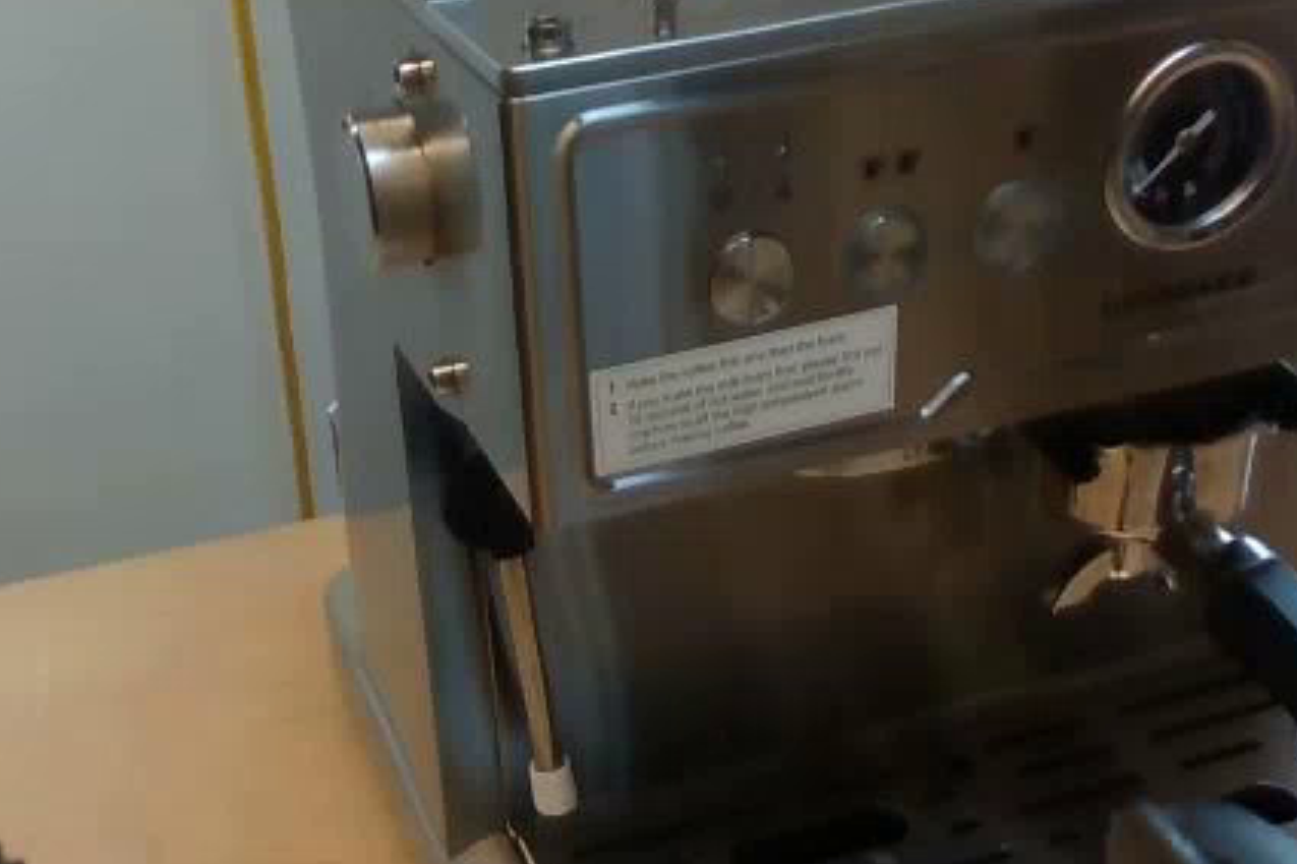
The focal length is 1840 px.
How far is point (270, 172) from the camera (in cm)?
126.0
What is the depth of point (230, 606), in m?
0.80
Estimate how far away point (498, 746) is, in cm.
55.5
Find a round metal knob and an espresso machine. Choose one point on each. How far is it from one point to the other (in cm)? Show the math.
Round metal knob: at (749, 267), depth ≈ 37.1 cm
Espresso machine: at (871, 224), depth ≈ 37.6 cm
Offset in the image plane ≈ 2.7 cm
Depth offset = 37.6 - 37.1 = 0.5 cm
Straight-line distance = √(offset in the image plane² + depth offset²) = √(2.7² + 0.5²) = 2.7 cm
